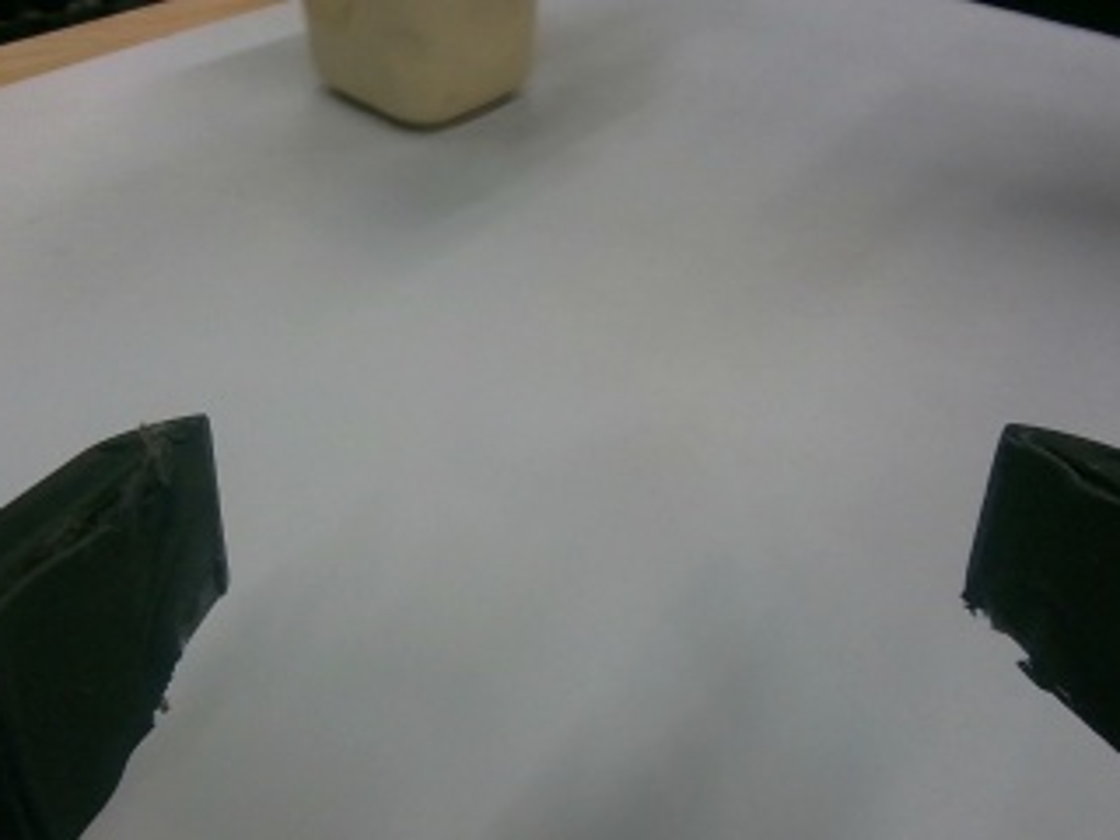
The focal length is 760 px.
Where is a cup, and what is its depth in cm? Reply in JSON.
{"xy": [421, 57], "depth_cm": 30.3}
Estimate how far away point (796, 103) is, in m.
0.375
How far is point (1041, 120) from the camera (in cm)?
38.1
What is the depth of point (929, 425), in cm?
22.8
